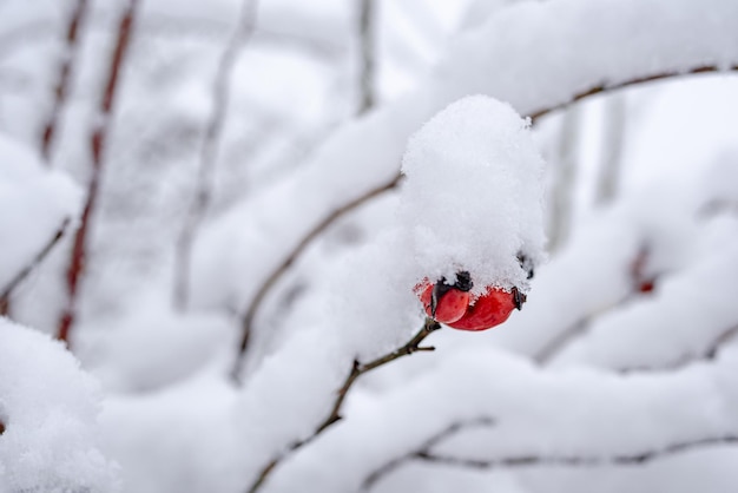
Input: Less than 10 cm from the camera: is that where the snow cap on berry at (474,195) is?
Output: no
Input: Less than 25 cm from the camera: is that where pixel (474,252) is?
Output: yes
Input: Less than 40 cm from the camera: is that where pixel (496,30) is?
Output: yes
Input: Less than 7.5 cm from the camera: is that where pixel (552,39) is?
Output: no
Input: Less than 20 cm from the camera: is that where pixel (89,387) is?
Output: yes
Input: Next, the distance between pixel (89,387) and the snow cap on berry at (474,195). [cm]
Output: 8.9 cm
